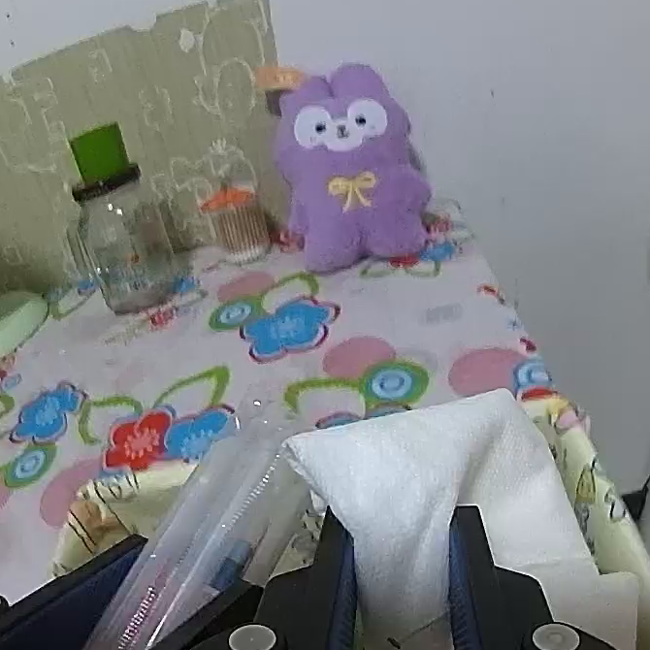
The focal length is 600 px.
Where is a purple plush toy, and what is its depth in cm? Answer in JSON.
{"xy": [342, 137], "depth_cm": 54.3}
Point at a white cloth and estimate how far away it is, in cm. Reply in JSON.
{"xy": [391, 478], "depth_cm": 11.5}
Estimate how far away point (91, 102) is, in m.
0.571
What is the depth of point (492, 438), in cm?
14.3
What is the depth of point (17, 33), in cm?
50.2
